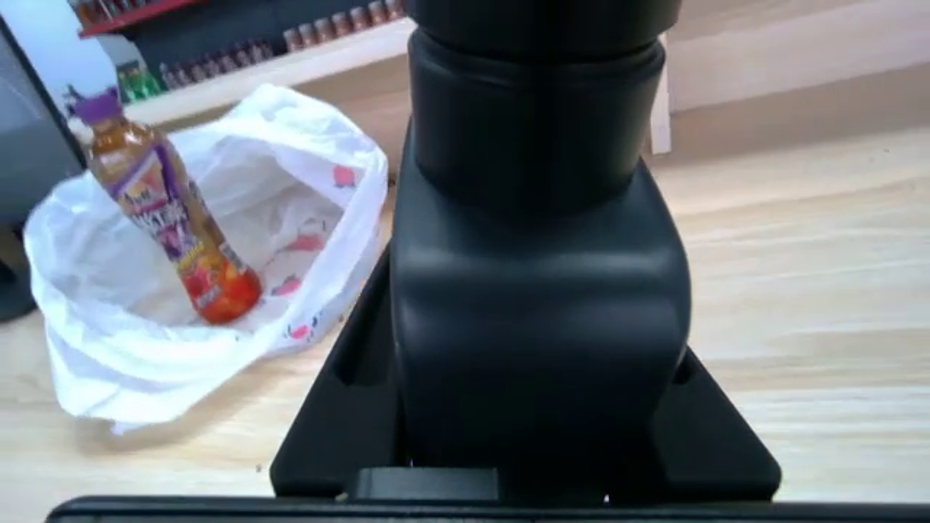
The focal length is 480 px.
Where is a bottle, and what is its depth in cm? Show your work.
Pixel: (134, 160)
Endpoints: (138, 225), (194, 183)
Size in pixels = √((194 - 138)² + (225 - 183)²) = 70 px
True size ≈ 5.4 cm
Distance = focal length · true size / size in pixels = 480 · 5.4 / 70 = 37.0 cm
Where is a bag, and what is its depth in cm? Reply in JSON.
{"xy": [285, 164], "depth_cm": 47.2}
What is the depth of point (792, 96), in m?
0.492
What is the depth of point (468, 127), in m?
0.058
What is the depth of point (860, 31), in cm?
46.4
